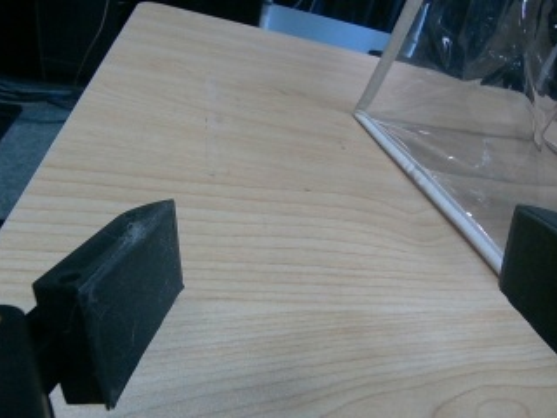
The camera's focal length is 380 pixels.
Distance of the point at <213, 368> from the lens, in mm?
128 mm.
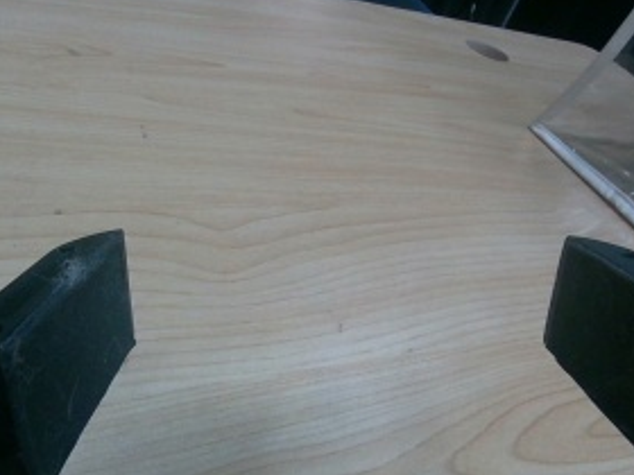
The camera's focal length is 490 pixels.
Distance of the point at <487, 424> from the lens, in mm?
181 mm.
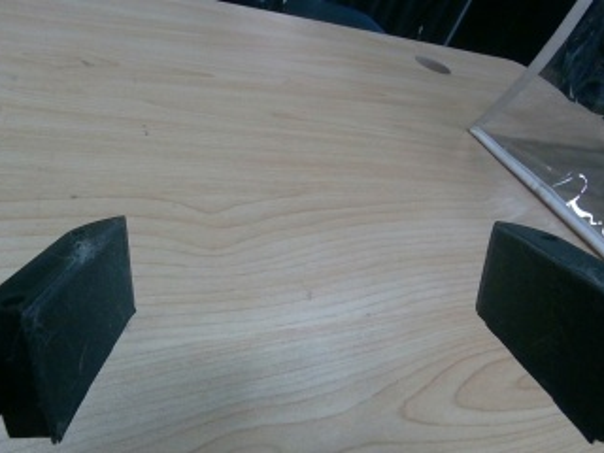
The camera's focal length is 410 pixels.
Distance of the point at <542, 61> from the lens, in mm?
346 mm.
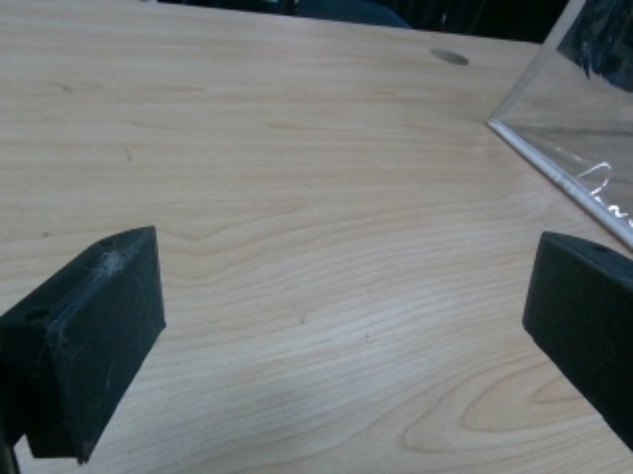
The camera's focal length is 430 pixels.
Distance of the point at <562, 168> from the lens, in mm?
352 mm.
